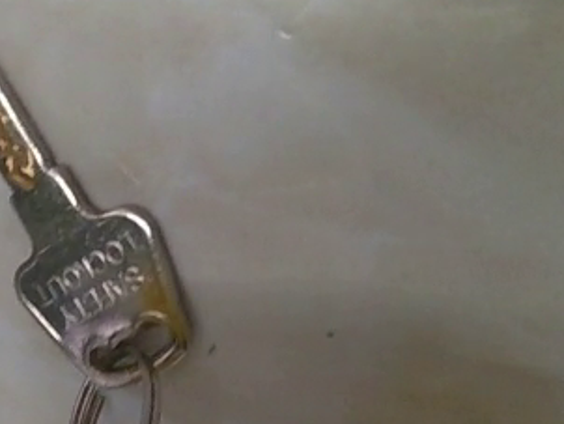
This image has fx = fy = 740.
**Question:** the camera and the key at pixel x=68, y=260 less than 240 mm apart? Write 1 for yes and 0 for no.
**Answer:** 1

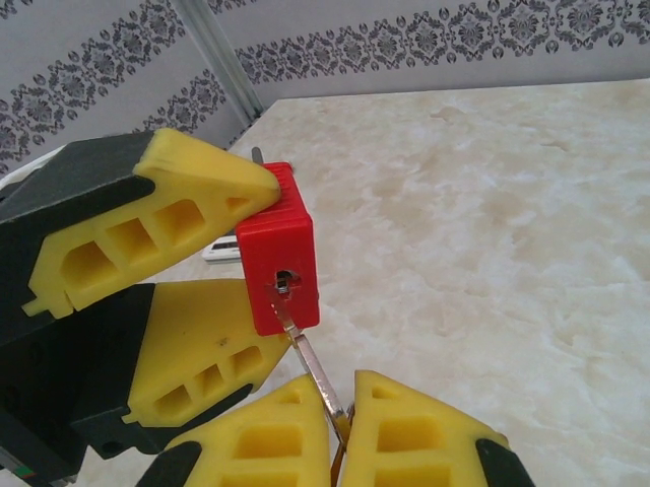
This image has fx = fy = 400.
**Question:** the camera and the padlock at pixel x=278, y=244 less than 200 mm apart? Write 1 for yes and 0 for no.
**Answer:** 1

